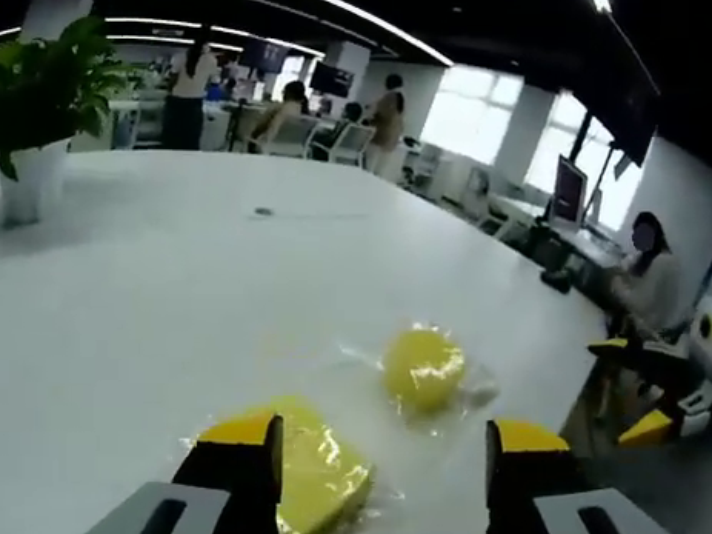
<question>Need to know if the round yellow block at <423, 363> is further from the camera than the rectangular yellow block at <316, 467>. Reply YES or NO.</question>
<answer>YES</answer>
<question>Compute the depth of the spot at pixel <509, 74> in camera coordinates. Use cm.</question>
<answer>425.6 cm</answer>
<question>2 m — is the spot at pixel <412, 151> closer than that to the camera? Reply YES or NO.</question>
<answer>NO</answer>
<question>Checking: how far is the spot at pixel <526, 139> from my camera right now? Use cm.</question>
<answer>425.2 cm</answer>
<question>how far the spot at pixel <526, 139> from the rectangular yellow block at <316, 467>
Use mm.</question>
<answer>5295 mm</answer>
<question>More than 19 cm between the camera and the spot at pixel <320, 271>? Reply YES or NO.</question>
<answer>YES</answer>
